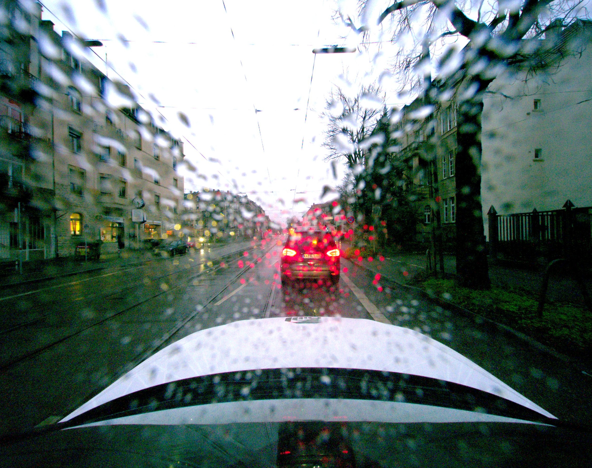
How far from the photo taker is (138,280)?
8.09 m

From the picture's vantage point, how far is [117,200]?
2161cm

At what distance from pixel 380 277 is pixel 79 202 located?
24434 mm

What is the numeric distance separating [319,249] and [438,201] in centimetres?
378

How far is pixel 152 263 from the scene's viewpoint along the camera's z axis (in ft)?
65.0

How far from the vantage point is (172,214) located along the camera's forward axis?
1335 inches

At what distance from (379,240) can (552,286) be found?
15.0 meters

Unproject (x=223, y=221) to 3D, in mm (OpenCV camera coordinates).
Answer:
(-19582, -2762, 56735)

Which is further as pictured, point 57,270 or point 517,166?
point 517,166

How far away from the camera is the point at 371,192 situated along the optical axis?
802 inches

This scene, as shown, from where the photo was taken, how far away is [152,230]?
30587 mm

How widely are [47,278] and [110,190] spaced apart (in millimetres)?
14628

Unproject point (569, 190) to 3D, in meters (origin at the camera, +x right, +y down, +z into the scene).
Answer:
(19.43, -2.98, 15.96)

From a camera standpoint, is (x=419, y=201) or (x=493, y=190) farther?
(x=419, y=201)

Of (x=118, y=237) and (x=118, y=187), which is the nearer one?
(x=118, y=187)

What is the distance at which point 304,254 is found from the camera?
6.25 meters

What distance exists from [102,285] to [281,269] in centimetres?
624

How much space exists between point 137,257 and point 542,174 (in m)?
32.9

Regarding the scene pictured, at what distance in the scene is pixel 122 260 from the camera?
635 inches

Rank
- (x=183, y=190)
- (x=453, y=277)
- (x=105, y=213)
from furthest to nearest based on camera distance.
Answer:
1. (x=183, y=190)
2. (x=105, y=213)
3. (x=453, y=277)

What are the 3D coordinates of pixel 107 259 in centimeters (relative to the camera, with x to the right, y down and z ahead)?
(-1438, 195, 1651)

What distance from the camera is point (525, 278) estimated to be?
21.2 ft

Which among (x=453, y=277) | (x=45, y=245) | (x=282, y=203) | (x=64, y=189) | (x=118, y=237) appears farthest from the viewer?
(x=282, y=203)
